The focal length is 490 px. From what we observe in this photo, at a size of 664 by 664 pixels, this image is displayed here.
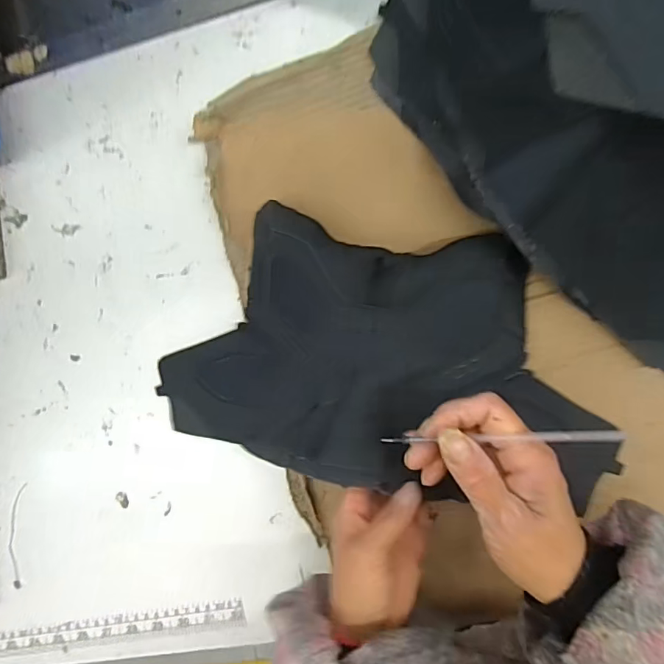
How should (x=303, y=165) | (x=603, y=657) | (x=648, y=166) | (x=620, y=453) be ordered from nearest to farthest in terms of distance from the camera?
1. (x=603, y=657)
2. (x=648, y=166)
3. (x=620, y=453)
4. (x=303, y=165)

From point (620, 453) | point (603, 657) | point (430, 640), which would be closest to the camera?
point (603, 657)

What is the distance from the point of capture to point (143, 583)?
44.3cm

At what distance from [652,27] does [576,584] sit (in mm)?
264

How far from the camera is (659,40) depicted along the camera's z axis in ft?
0.717

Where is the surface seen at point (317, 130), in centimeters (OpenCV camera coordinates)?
(-1.2, -16.7, 40.9)

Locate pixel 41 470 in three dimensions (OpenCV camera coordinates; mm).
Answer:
(-268, 128, 457)

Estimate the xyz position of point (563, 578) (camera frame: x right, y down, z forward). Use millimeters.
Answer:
(116, 124, 247)

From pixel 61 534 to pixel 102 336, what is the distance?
188mm

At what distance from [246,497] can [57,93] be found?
0.396 metres

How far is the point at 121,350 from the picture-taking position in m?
0.441

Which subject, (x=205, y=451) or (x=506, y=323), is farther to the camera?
(x=205, y=451)

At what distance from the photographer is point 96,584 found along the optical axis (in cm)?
45.1

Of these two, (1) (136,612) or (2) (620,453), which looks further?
(1) (136,612)

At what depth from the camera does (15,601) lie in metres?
0.460

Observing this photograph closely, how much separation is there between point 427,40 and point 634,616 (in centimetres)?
37.4

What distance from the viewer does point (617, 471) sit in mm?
362

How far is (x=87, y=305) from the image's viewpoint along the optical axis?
17.56 inches

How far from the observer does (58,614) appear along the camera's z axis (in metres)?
0.455

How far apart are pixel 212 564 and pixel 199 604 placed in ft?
0.119

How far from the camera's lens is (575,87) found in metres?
0.228

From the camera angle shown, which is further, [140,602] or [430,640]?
[140,602]

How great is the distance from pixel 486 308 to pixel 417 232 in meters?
0.090
